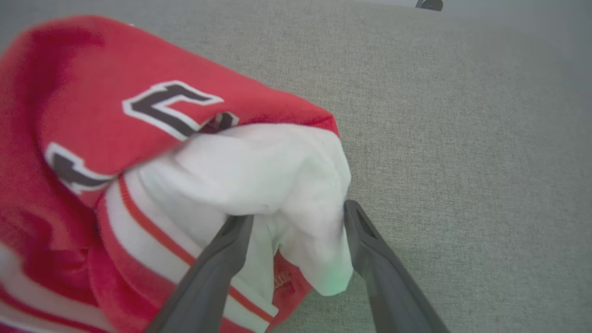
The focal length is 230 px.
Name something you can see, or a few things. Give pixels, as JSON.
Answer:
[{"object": "bunched white sleeve", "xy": [259, 170]}]

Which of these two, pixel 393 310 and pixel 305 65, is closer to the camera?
pixel 393 310

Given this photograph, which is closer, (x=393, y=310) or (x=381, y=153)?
(x=393, y=310)

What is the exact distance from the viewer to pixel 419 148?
0.575 feet

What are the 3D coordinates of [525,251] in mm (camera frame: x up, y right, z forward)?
(-59, 159, 151)

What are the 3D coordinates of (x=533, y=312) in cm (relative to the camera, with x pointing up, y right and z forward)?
(-9.5, 15.4, 13.8)

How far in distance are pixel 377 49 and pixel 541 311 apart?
23.6cm

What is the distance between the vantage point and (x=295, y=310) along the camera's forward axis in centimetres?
13.2

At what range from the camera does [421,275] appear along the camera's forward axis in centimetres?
14.1

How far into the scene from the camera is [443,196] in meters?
0.162

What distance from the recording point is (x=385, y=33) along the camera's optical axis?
0.759ft

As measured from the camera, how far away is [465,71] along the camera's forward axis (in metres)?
0.216

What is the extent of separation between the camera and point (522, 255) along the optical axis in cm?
15.0

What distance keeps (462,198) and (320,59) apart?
160 millimetres

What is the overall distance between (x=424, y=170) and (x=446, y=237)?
48 mm

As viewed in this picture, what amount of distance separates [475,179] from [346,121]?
10.6 centimetres

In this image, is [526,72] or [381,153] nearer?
[381,153]

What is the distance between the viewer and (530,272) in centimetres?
14.6
